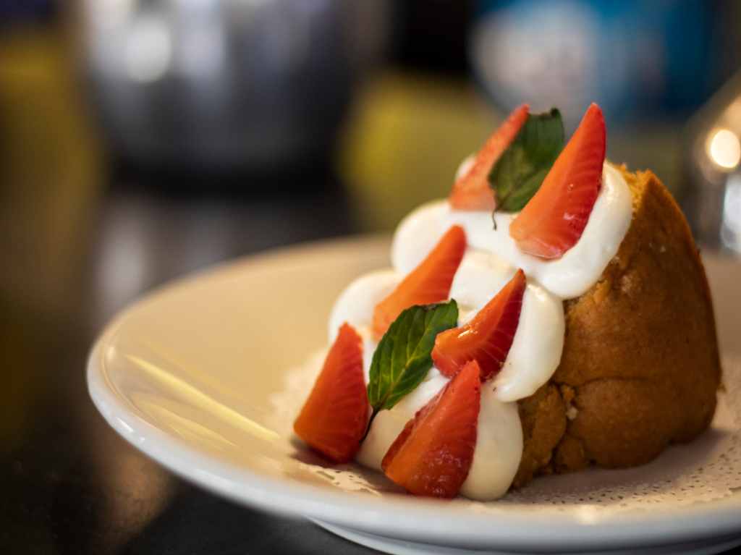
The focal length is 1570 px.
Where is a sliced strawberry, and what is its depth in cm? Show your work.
Pixel: (564, 192)
Opposite edges: (533, 255), (602, 113)
Span in pixels = √((602 − 533)² + (255 − 113)²) = 158 px
Real span ≈ 3.5 cm
Depth = focal length × real span / span in pixels = 1570 × 3.5 / 158 = 34.8 cm
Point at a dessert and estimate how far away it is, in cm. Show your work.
Pixel: (523, 324)
Opposite edges: (325, 454), (683, 220)
Span in pixels = √((683 − 325)² + (454 − 220)²) = 428 px
Real span ≈ 9.7 cm
Depth = focal length × real span / span in pixels = 1570 × 9.7 / 428 = 35.6 cm
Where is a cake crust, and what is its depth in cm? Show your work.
Pixel: (629, 352)
Opposite edges: (580, 468), (682, 215)
Span in pixels = √((682 − 580)² + (468 − 215)²) = 273 px
Real span ≈ 6.2 cm
Depth = focal length × real span / span in pixels = 1570 × 6.2 / 273 = 35.7 cm
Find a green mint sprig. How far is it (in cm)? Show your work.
Pixel: (406, 352)
Opposite edges: (366, 434), (452, 299)
Span in pixels = √((452 − 366)² + (434 − 299)²) = 160 px
Real span ≈ 3.6 cm
Depth = focal length × real span / span in pixels = 1570 × 3.6 / 160 = 35.3 cm
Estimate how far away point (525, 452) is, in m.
0.350
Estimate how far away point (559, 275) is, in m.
0.351
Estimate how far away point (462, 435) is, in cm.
33.5
